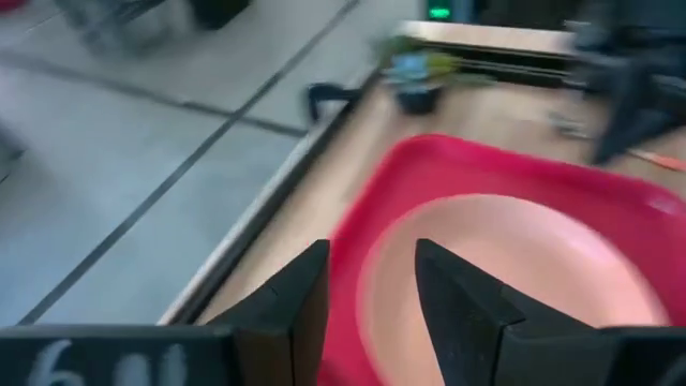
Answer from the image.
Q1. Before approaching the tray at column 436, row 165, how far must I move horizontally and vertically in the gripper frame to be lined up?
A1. Right 0.117 meters, down 0.070 meters

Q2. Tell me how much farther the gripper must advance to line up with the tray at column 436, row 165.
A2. Around 0.376 meters

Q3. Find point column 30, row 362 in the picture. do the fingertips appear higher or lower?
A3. Higher

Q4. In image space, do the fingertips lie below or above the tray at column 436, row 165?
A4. Below

